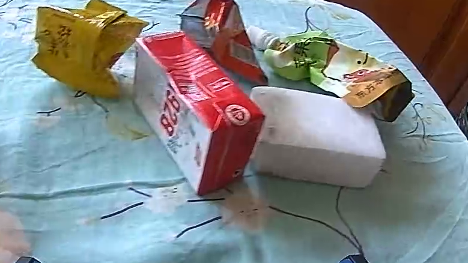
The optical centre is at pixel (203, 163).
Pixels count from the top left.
What translation vector, in centimetres, points from the camera to the yellow packet? Axes: x forward, y left, z up.
21.1, 6.3, 6.4
Relative to the camera, where is the green-and-gold pouch? Axes are x forward, y left, z up; units are centimetres.
26.1, -11.5, 6.7
With the camera at the origin and axes x forward, y left, z up, what are the coordinates of the red wrapper in centimetres?
23.1, -2.1, 8.1
